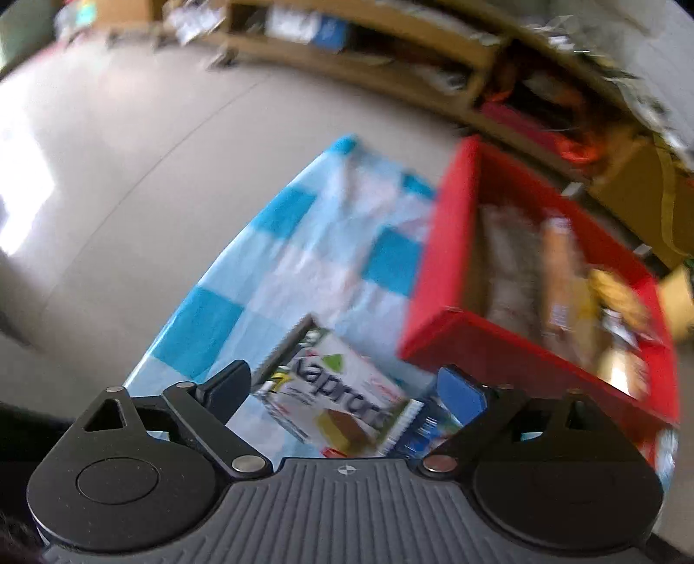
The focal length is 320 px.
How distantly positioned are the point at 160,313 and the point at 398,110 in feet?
2.568

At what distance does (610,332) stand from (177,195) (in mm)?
691

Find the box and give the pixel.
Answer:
(433, 277)

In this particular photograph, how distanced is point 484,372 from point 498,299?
0.063 meters

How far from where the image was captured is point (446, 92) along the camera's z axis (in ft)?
2.267

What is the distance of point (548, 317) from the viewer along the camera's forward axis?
198 mm

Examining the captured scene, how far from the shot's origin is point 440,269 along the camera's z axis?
182 mm

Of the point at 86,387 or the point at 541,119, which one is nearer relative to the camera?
the point at 86,387

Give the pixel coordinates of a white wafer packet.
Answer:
[334,390]

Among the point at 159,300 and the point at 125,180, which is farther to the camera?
the point at 125,180

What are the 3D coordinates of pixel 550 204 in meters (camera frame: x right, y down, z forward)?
(0.189, -0.082, 0.250)

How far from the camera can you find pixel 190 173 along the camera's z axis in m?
0.575

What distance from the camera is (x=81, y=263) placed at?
0.447 metres

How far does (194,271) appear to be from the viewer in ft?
1.605

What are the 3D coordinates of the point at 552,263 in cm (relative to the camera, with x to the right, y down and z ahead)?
(16.6, -2.4, 22.3)

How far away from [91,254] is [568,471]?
2.191ft

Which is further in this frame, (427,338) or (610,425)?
(427,338)

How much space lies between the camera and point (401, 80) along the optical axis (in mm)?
675

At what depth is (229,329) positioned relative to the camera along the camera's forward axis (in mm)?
190

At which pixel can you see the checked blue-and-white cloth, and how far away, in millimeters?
(277, 242), 225 millimeters
